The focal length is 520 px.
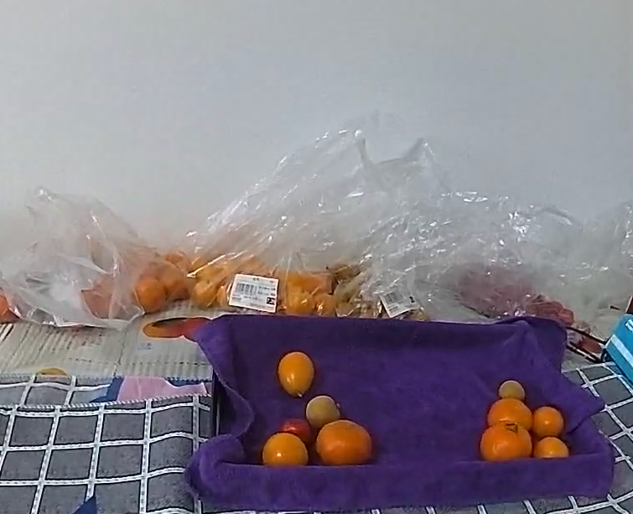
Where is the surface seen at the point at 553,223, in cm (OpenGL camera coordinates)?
(23.7, 4.3, -48.4)

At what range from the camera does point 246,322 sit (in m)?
0.492

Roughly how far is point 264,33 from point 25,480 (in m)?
0.511

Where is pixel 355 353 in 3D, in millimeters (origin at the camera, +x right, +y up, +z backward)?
(38, -96, -506)

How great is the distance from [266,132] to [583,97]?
432mm

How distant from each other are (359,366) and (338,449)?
0.148 meters

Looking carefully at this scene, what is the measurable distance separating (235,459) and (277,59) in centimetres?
44.5

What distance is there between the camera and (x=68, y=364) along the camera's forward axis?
1.487 ft

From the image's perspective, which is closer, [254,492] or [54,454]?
[254,492]

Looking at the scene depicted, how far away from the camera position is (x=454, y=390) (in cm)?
46.9

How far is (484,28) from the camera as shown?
0.584 metres

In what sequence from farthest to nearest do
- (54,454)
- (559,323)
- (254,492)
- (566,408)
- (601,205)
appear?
(601,205) → (559,323) → (566,408) → (54,454) → (254,492)

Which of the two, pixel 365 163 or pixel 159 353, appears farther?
pixel 365 163

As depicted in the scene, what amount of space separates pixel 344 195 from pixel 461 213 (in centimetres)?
13.6

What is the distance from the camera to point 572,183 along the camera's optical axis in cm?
67.8

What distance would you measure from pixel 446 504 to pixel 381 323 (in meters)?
0.214

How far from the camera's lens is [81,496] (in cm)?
31.3

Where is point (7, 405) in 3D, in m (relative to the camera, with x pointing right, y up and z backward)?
(-0.277, -0.114, -0.383)

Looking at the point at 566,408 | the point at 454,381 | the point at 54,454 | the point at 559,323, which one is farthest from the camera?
the point at 559,323

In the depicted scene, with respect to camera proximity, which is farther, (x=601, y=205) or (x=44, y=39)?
(x=601, y=205)

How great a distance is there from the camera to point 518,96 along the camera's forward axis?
2.043 feet

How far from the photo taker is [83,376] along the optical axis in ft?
1.442

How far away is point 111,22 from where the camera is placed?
526 mm
